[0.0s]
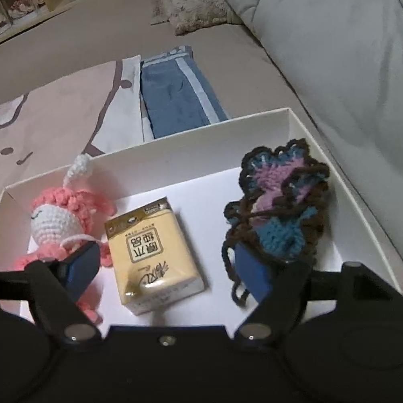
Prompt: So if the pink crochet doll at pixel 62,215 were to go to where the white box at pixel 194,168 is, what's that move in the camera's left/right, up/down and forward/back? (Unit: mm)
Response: 103 millimeters right / 37 millimeters up / 43 millimeters forward

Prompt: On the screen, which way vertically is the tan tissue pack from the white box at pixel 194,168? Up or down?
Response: down

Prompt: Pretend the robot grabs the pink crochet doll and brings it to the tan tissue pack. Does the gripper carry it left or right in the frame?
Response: right

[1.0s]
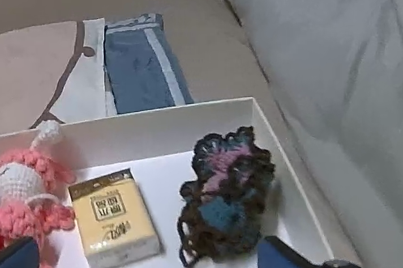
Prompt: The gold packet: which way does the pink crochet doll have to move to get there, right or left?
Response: right

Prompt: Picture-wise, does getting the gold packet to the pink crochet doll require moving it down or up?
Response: up

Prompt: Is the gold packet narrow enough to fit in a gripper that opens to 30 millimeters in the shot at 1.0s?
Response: nope

